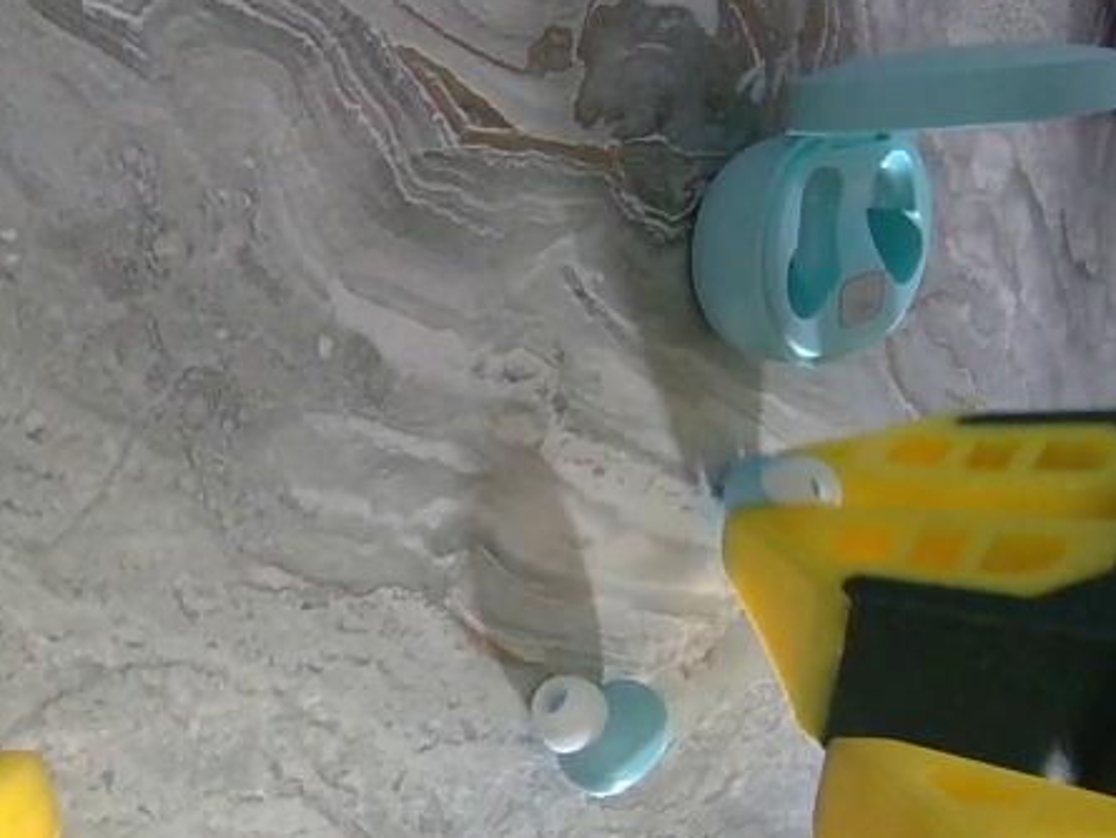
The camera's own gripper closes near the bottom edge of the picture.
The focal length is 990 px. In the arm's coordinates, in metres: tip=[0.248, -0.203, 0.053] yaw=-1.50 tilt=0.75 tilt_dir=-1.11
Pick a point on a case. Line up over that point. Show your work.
Case: pixel (816, 242)
Where the gripper would land: (216, 663)
Offset right in the picture ≈ 0.107 m
Offset up in the picture ≈ 0.052 m
Picture right, in the arm's axes = (cos(yaw), sin(yaw)) = (cos(-1.50), sin(-1.50)) = (0.071, -0.997)
Picture up, in the arm's axes = (-sin(yaw), cos(yaw)) = (0.997, 0.071)
Move = offset right · picture right + offset up · picture up = 0.107 · (0.071, -0.997) + 0.052 · (0.997, 0.071) = (0.059, -0.103) m
Goal = tip + move = (0.248, -0.203) + (0.059, -0.103) = (0.307, -0.306) m
Length of the move = √(0.059² + (-0.103)²) = 0.119 m
Lined up to begin with (within 0.02 m)? 0.119 ≥ 0.02, so no
